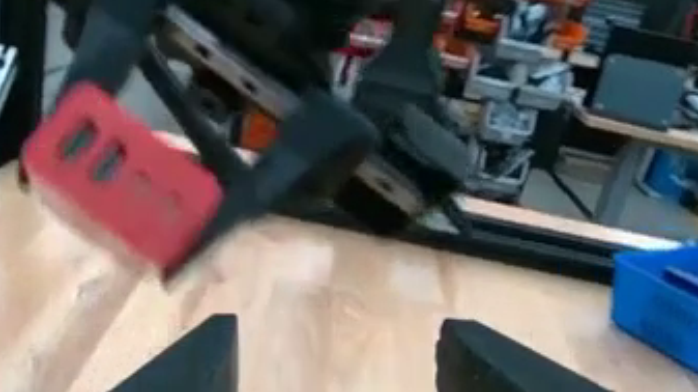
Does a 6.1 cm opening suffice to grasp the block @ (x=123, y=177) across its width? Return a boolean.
True
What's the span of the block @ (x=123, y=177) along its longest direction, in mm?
Around 48 mm, longest side.
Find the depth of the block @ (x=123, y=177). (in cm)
The camera is 16.8 cm from the block @ (x=123, y=177).
